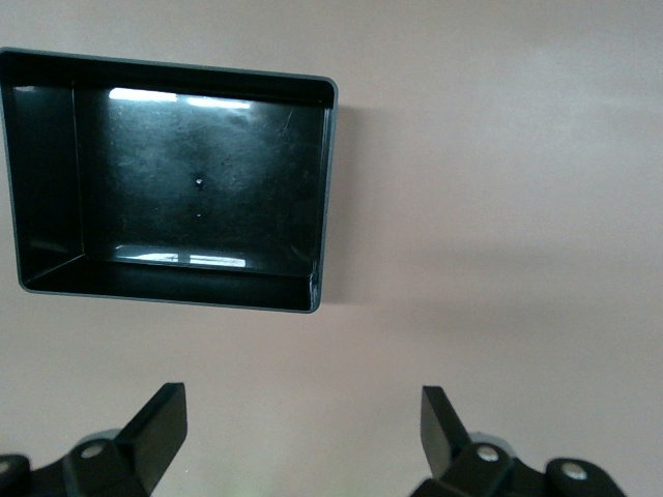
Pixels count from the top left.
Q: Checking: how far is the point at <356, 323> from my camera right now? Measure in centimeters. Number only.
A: 55.1
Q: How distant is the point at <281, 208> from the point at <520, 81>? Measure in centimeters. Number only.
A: 33.0
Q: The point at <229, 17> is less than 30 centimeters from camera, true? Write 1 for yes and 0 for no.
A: 0
